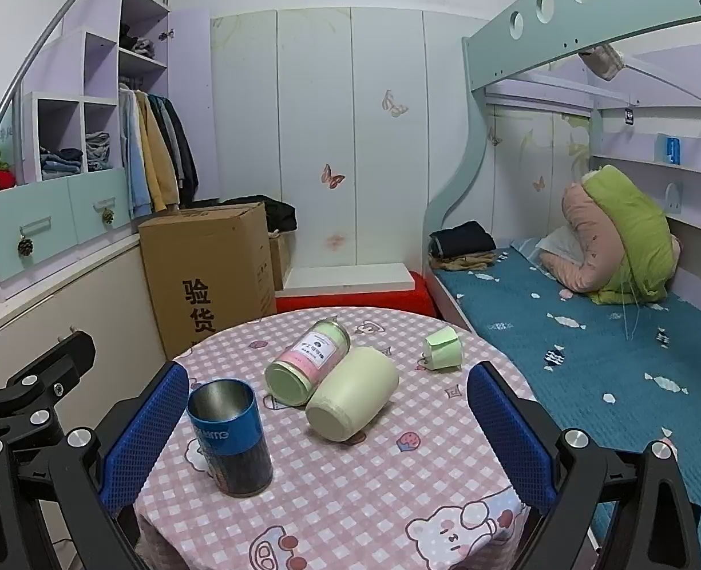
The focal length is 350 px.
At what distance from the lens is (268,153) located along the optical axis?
174.1 centimetres

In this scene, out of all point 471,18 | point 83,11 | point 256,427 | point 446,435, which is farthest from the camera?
point 471,18

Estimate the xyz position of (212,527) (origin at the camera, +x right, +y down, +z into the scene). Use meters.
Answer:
(-0.127, 0.238, 0.261)

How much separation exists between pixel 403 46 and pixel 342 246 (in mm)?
1175

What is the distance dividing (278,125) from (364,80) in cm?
51.7

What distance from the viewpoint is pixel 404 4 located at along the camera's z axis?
57.40 inches

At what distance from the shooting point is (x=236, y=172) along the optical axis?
176.4cm

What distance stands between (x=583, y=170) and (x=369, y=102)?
1.420m

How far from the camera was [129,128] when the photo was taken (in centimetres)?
114.3

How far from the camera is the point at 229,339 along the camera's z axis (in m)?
0.621

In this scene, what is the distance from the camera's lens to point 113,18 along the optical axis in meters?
0.911

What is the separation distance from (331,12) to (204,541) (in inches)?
82.21

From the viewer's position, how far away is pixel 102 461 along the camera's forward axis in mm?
60

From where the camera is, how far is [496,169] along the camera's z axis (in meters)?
1.799

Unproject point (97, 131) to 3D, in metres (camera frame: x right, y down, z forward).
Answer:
(-1.058, -0.634, 1.093)

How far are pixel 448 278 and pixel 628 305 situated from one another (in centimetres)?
87.1

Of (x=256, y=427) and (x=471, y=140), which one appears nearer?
(x=256, y=427)

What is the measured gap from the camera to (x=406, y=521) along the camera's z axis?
276 mm

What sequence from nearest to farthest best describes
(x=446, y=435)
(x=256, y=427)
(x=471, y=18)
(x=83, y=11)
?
1. (x=256, y=427)
2. (x=446, y=435)
3. (x=83, y=11)
4. (x=471, y=18)

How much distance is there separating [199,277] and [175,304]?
0.175 metres

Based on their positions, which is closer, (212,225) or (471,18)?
(212,225)

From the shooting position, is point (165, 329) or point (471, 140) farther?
point (471, 140)

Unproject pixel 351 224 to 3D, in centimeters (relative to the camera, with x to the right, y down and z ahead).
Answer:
(0.7, -33.2, 190.4)
